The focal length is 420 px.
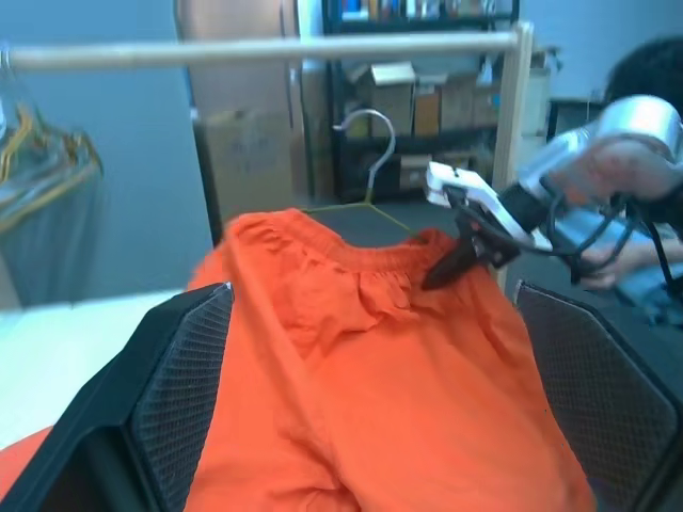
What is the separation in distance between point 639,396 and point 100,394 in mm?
81

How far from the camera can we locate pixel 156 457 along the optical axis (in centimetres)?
6.3

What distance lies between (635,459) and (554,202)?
357 mm

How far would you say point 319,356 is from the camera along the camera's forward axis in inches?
14.73

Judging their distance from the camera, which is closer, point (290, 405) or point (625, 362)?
point (625, 362)

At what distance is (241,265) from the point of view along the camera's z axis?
1.164 feet

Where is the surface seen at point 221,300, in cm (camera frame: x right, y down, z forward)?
(-2.8, 1.0, 9.8)

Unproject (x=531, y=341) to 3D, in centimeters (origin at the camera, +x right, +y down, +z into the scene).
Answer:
(4.6, 2.1, 10.2)

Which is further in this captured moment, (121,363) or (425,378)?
(425,378)

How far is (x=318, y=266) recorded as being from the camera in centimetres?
40.3

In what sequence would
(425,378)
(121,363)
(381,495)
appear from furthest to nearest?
(425,378)
(381,495)
(121,363)

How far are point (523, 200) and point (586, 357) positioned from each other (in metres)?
0.34

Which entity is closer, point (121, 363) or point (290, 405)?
point (121, 363)

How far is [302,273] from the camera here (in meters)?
0.39

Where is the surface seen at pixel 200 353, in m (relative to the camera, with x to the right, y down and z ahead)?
(-0.028, 0.019, 0.082)

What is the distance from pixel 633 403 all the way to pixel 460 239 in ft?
1.12

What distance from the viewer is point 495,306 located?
390mm

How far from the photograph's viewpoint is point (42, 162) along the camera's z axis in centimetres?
64.7

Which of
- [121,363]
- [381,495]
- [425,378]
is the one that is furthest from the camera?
[425,378]

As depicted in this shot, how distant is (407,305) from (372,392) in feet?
0.34

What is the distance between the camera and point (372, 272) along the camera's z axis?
0.42 metres

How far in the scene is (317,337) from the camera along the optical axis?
377 mm
